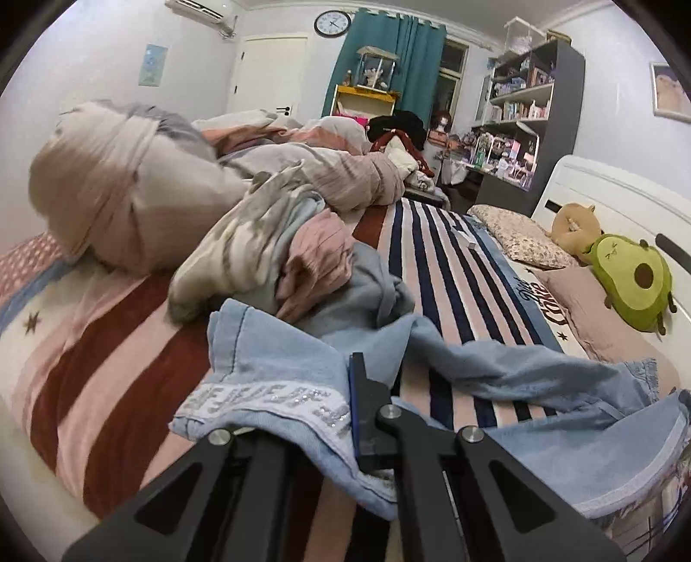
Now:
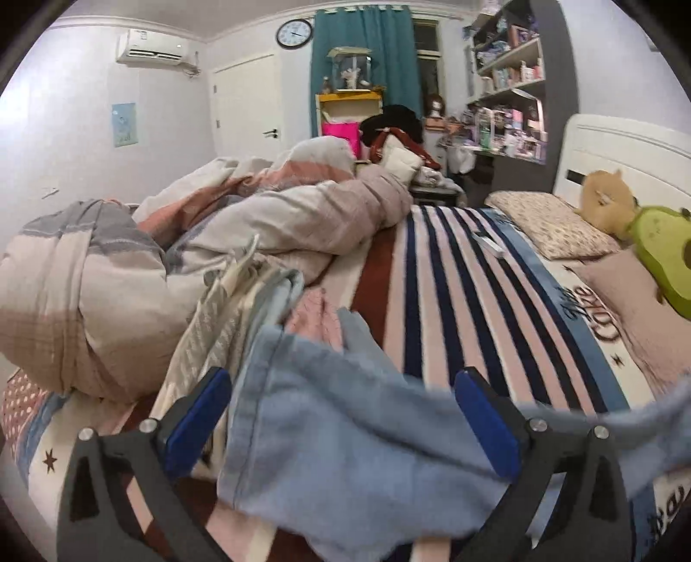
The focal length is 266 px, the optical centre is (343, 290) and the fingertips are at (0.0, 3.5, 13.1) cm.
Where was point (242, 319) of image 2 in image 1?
[289, 202]
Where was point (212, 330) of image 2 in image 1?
[270, 200]
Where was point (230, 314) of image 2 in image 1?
[283, 195]
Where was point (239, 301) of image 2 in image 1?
[288, 191]
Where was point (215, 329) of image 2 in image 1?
[272, 200]
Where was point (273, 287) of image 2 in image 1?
[307, 197]
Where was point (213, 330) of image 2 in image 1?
[270, 200]
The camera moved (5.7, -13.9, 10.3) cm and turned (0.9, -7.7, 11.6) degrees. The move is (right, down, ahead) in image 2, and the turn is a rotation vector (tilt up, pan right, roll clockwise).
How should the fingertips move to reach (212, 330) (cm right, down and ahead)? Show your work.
Same point in image 1: (270, 200)
Lens distortion: too large to triangulate
Depth by eye ≈ 23.0 cm
Right of the camera ≈ -12.5 cm
Down from the camera ≈ 3.8 cm
Offset = (right, down, depth) - fingertips = (-12.5, 3.8, 23.0) - (0.0, 3.5, 13.1) = (-12.5, 0.3, 9.9) cm
Between the fingers? no
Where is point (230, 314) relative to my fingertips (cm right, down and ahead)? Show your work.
Same point in image 1: (283, 195)
Lens distortion: too large to triangulate
Depth by eye ≈ 25.7 cm
Right of the camera ≈ -11.6 cm
Down from the camera ≈ 2.5 cm
Offset = (right, down, depth) - fingertips = (-11.6, 2.5, 25.7) - (0.0, 3.5, 13.1) = (-11.6, -1.0, 12.6) cm
Between the fingers? no
